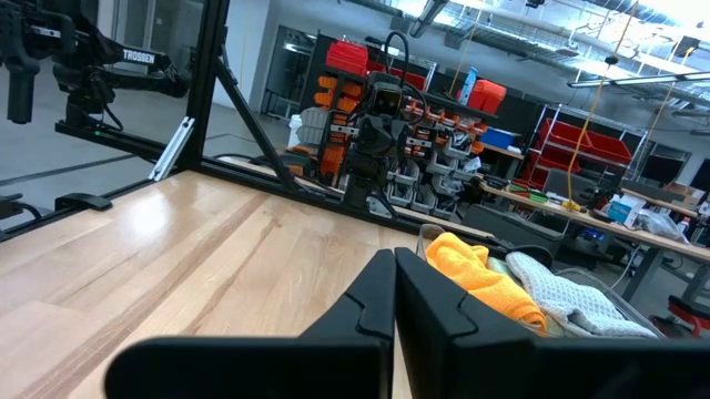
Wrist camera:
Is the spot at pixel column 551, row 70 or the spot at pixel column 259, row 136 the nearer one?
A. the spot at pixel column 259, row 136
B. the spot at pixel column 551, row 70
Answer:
A
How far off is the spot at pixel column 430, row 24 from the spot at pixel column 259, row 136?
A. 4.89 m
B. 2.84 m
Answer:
A
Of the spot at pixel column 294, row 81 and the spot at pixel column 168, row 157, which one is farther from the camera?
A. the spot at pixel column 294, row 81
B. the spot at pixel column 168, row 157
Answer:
A
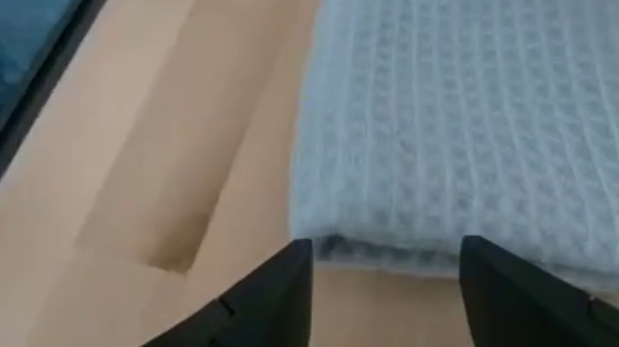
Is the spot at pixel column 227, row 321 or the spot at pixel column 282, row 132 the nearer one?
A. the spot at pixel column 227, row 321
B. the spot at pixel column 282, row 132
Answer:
A
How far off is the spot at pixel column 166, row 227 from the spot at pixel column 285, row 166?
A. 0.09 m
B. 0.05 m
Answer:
B
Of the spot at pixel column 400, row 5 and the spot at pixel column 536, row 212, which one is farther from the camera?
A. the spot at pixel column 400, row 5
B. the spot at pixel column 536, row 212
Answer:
A
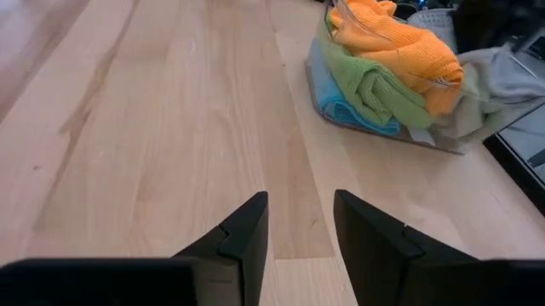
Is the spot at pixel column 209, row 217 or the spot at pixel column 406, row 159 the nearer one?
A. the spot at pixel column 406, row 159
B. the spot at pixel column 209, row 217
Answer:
B
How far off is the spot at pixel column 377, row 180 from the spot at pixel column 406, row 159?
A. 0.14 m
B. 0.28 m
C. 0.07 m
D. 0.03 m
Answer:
C
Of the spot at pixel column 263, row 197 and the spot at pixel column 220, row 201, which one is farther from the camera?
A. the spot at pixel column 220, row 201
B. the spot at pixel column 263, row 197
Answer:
A
